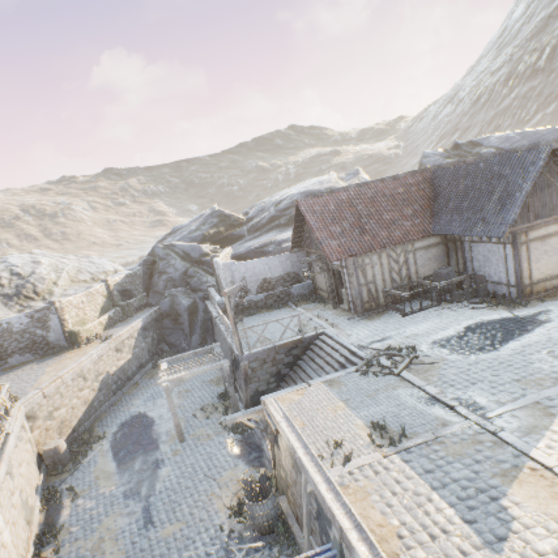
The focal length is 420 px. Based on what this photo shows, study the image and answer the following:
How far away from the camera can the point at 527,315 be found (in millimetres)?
16292

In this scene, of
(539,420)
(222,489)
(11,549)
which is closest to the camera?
(539,420)

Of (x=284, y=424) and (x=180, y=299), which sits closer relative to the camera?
(x=284, y=424)

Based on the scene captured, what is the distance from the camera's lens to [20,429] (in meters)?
16.3

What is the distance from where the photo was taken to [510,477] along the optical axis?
336 inches

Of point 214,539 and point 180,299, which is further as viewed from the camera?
point 180,299

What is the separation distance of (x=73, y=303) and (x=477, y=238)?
80.1ft

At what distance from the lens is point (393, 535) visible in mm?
7667

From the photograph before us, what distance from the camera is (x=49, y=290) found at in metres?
32.8

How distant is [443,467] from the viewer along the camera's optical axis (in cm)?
916

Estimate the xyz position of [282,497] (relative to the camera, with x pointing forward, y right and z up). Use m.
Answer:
(13.31, 0.09, -7.07)

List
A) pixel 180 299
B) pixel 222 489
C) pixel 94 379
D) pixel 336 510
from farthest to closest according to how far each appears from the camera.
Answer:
pixel 180 299 > pixel 94 379 > pixel 222 489 > pixel 336 510

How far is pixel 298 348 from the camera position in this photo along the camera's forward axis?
19.2 m

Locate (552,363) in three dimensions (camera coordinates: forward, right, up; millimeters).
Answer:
(12506, 7837, -2487)

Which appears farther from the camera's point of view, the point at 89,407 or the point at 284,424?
the point at 89,407

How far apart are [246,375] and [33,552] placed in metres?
9.85

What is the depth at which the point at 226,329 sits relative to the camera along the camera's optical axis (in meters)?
21.2

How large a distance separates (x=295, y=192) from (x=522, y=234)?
2612cm

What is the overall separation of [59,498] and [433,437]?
48.1 feet

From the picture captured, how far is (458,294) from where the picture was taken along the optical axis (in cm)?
1932

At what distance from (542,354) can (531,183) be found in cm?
697

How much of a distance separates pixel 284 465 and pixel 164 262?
79.1 feet

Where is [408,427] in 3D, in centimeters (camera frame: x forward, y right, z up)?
(1085, 329, -385)
